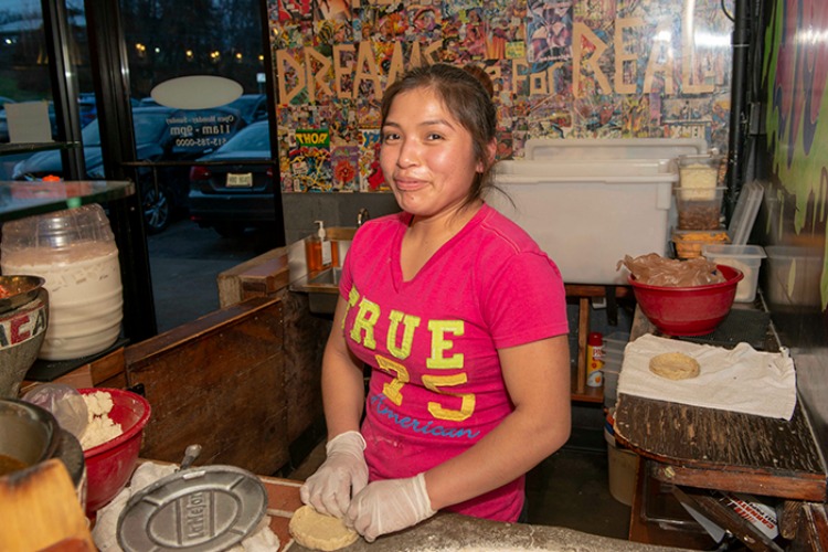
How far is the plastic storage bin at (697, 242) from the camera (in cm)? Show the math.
Endpoints: (672, 240), (728, 240)
Actual size: about 23.4 cm
Size in the image = 728 - 672 = 56 px
Focal length: about 690 px
Distance = focal length * actual size / size in the image = 690 * 23.4 / 56 = 288.3 cm
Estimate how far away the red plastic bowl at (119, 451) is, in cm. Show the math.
Endpoints: (91, 388), (98, 510)
Actual size: about 23.1 cm
Size in the image = sqrt((98 - 91)^2 + (510 - 388)^2) = 122 px
Distance = focal length * actual size / size in the image = 690 * 23.1 / 122 = 130.6 cm
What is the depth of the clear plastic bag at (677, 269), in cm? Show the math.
Endpoints: (617, 265), (723, 277)
Actual size: about 35.9 cm
Size in the image = sqrt((723 - 617)^2 + (277 - 265)^2) = 107 px
Distance = focal length * actual size / size in the image = 690 * 35.9 / 107 = 231.5 cm
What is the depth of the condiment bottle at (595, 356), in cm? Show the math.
Endpoints: (595, 332), (595, 388)
Actual size: about 28.3 cm
Size in the image = 388 - 332 = 56 px
Distance = focal length * actual size / size in the image = 690 * 28.3 / 56 = 348.7 cm
